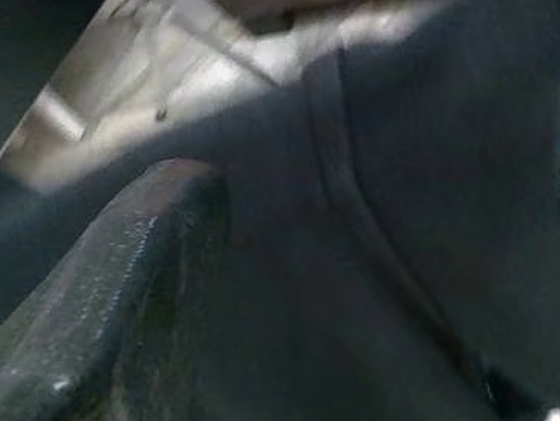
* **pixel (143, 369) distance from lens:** 3 in.
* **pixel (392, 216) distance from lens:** 5 in.
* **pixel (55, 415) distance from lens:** 2 in.
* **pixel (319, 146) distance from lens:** 5 in.
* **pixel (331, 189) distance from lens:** 5 in.
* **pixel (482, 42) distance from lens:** 5 in.
